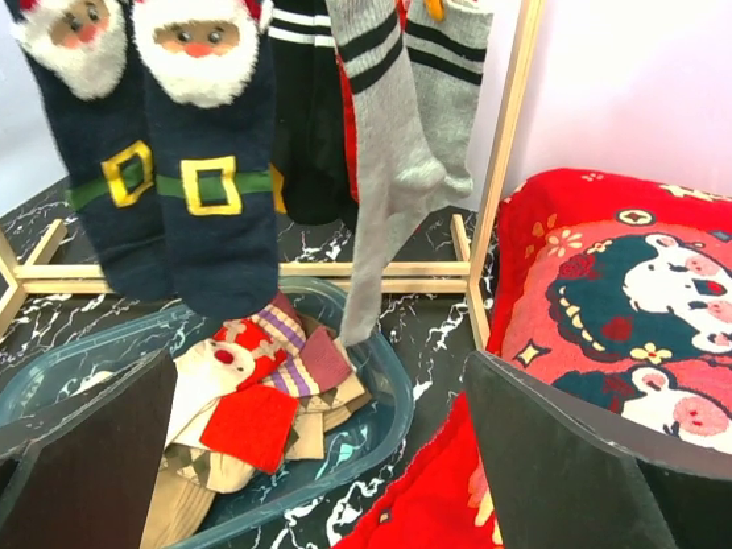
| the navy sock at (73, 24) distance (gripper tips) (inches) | 9 |
